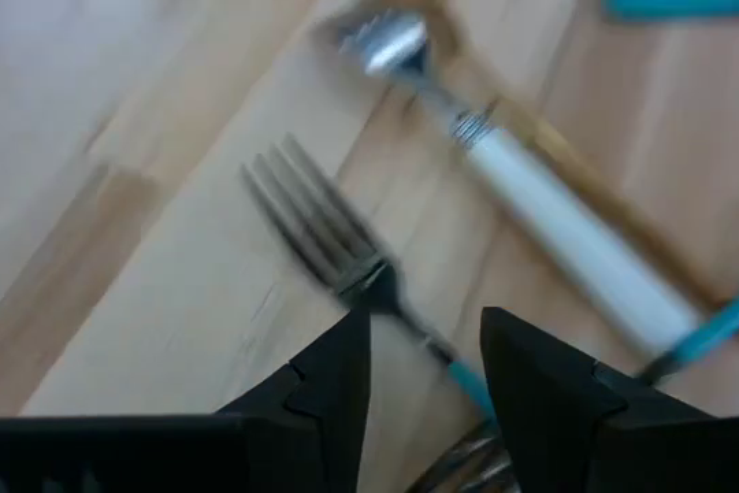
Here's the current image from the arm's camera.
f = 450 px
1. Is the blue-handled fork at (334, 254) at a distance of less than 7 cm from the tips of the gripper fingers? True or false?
True
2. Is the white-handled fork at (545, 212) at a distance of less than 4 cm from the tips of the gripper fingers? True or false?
False
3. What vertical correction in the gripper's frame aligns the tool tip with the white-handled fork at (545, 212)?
Up 2.2 cm
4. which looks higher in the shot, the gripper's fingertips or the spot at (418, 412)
The gripper's fingertips
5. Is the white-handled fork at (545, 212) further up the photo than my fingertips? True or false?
True
